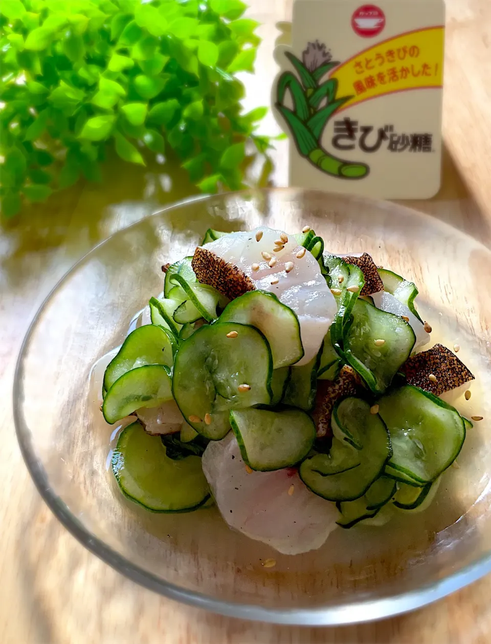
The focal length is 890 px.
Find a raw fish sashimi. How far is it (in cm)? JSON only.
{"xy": [266, 501], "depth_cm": 25.2}
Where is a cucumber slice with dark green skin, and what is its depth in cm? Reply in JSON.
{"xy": [221, 374], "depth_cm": 24.7}
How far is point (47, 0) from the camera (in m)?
0.35
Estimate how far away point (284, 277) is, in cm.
25.9
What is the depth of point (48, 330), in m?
0.29
